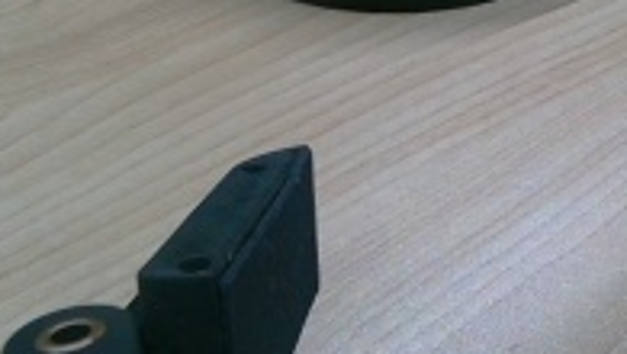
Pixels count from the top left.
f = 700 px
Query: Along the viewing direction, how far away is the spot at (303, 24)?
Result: 8.5 in.
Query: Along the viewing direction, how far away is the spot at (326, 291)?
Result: 5.8 in.
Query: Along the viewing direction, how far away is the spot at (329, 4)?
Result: 8.7 in.
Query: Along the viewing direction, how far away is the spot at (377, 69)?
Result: 7.8 in.
